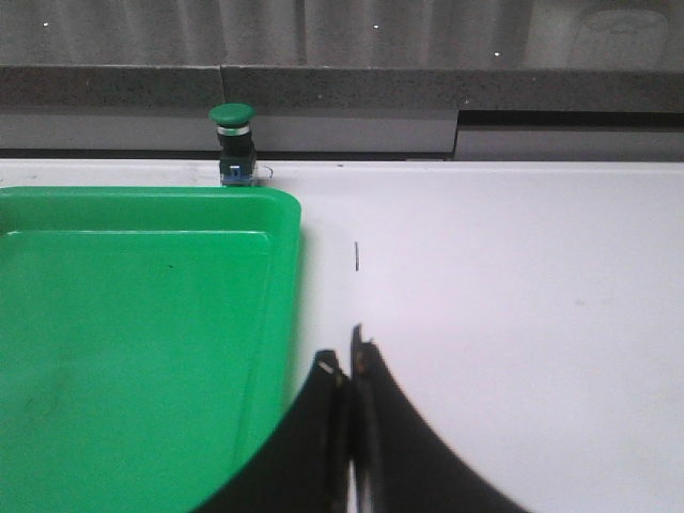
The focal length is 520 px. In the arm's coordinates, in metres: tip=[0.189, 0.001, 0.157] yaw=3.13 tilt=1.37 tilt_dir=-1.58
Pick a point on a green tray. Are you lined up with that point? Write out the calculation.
Green tray: at (148, 296)
Going straight down, the gripper lands: below the picture
Offset right in the picture ≈ -0.137 m
Offset up in the picture ≈ 0.201 m
Picture right, in the arm's axes = (cos(yaw), sin(yaw)) = (cos(3.13), sin(3.13)) = (-1.000, 0.012)
Picture up, in the arm's axes = (-sin(yaw), cos(yaw)) = (-0.012, -1.000)
Move = offset right * picture right + offset up * picture up = -0.137 * (-1.000, 0.012) + 0.201 * (-0.012, -1.000) = (0.135, -0.203) m
New position = tip + move = (0.189, 0.001) + (0.135, -0.203) = (0.324, -0.202) m
Length of the move = sqrt(0.135^2 + (-0.203)^2) = 0.244 m
Lined up (within 0.02 m)? 0.244 >= 0.02, so no
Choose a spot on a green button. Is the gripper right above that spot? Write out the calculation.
Green button: at (229, 114)
Going straight down, the gripper lands: below the picture
Offset right in the picture ≈ -0.098 m
Offset up in the picture ≈ 0.347 m
Picture right, in the arm's axes = (cos(yaw), sin(yaw)) = (cos(3.13), sin(3.13)) = (-1.000, 0.012)
Picture up, in the arm's axes = (-sin(yaw), cos(yaw)) = (-0.012, -1.000)
Move = offset right * picture right + offset up * picture up = -0.098 * (-1.000, 0.012) + 0.347 * (-0.012, -1.000) = (0.094, -0.348) m
New position = tip + move = (0.189, 0.001) + (0.094, -0.348) = (0.283, -0.347) m
Length of the move = sqrt(0.094^2 + (-0.348)^2) = 0.360 m
Lined up (within 0.02 m)? 0.360 >= 0.02, so no
